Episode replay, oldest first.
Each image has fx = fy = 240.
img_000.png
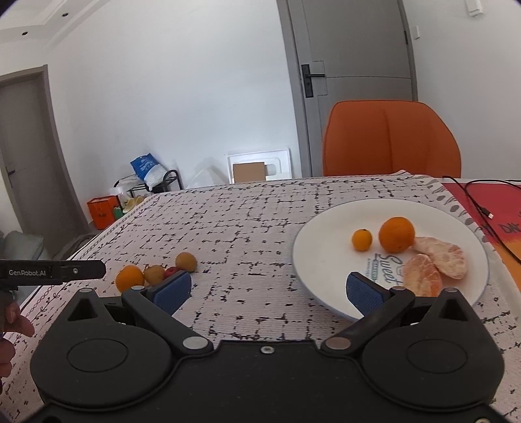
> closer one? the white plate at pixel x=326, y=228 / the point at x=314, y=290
the point at x=314, y=290
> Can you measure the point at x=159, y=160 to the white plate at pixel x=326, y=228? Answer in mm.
about 1986 mm
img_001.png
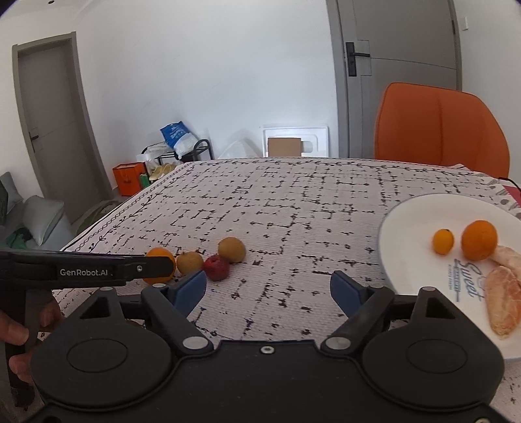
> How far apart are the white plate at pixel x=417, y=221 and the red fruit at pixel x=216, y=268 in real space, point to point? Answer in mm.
about 204 mm
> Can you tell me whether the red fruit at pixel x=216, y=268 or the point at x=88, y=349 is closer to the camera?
the point at x=88, y=349
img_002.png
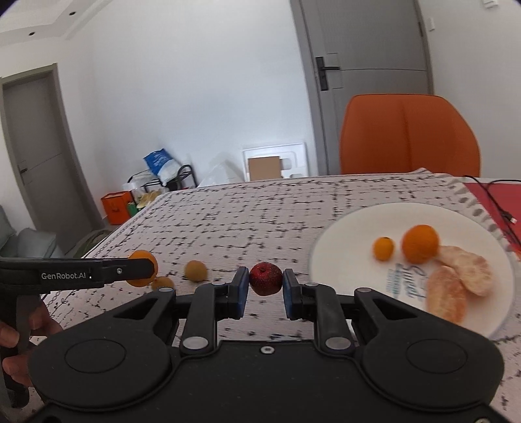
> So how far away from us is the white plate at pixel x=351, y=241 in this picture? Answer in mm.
about 255 mm
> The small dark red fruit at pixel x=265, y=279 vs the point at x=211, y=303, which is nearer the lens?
the point at x=211, y=303
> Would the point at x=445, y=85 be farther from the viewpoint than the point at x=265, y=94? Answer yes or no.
no
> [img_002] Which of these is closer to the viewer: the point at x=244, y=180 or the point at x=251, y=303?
the point at x=251, y=303
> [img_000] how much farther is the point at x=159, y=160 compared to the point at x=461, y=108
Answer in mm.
about 1105 mm
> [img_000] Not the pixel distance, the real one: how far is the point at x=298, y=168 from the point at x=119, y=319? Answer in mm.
about 1735 mm
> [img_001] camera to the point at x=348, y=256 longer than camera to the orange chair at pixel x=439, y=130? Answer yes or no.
no
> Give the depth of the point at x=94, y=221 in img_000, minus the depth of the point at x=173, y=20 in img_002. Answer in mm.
841 mm
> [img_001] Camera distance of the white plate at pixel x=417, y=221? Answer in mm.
about 215 mm
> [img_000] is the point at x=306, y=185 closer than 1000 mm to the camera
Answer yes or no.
yes
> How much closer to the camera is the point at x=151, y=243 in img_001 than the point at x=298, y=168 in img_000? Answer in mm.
1469 mm
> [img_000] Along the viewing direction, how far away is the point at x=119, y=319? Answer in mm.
about 74 mm
